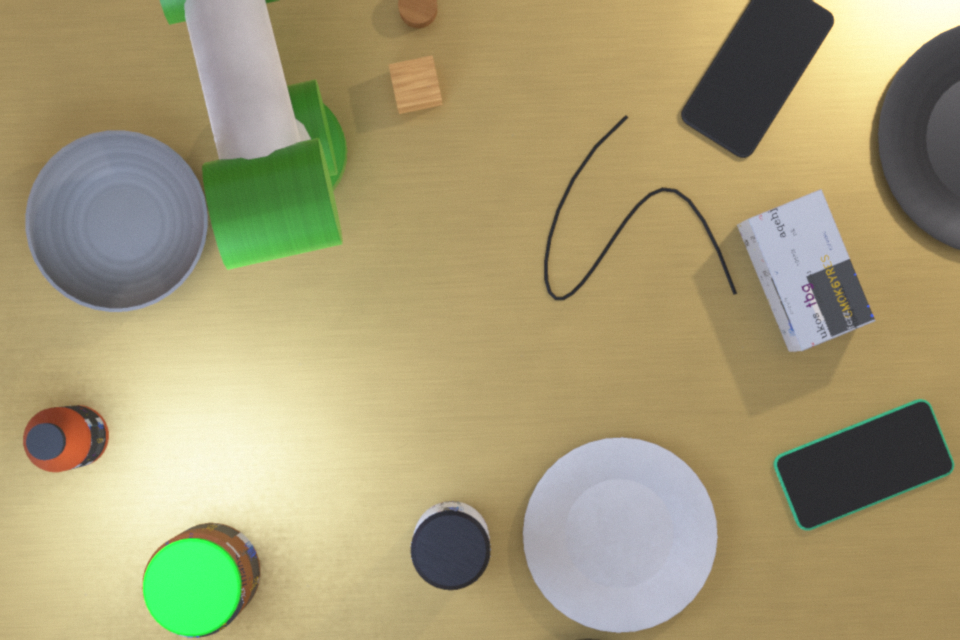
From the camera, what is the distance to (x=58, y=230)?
1.813 m

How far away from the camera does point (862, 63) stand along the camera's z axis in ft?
6.021

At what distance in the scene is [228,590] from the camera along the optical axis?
1.682 m

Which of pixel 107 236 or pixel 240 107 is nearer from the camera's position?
pixel 240 107

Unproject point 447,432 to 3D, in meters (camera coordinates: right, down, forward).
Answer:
(-0.029, 0.099, 1.825)

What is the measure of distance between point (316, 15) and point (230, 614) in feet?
1.749

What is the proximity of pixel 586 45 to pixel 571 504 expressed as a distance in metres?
0.405

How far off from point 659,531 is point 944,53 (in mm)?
489

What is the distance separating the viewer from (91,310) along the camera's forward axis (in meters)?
1.826

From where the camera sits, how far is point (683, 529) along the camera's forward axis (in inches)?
71.52

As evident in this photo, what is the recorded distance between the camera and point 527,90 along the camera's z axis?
183.3cm

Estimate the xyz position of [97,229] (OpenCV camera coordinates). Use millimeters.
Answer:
(-336, -80, 1823)

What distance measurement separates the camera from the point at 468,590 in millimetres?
1822

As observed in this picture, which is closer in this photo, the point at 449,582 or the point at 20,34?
the point at 449,582

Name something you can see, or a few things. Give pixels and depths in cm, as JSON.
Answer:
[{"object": "bowl", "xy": [116, 221], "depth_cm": 182.4}, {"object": "block", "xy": [415, 84], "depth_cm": 179.3}]

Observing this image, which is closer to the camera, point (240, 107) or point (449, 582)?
point (240, 107)

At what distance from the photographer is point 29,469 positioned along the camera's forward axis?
1822 millimetres

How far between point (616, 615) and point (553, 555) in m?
0.076
